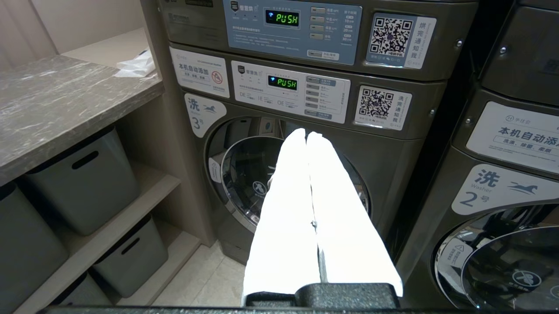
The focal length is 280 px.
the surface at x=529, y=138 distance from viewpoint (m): 0.49
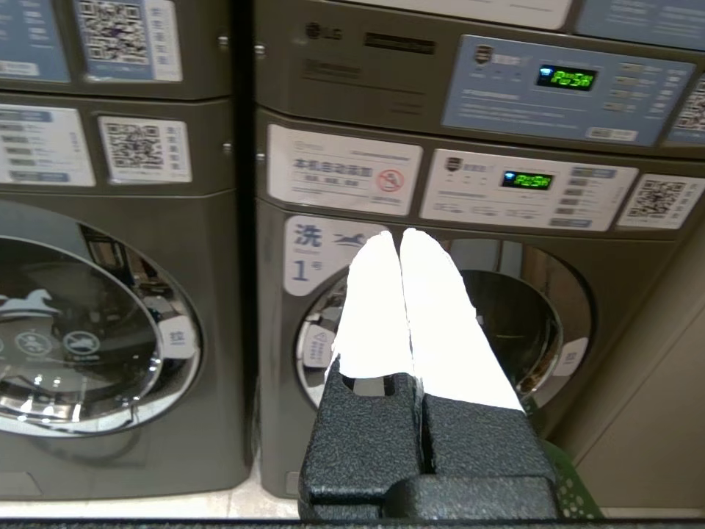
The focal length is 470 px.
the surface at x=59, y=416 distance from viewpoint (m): 0.91
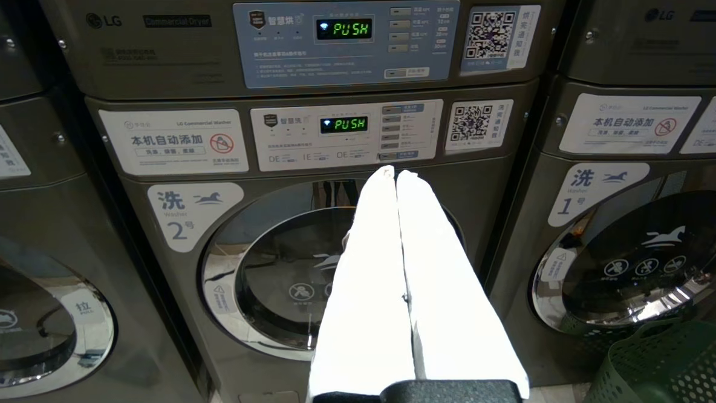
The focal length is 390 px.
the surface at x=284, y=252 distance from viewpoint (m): 0.76
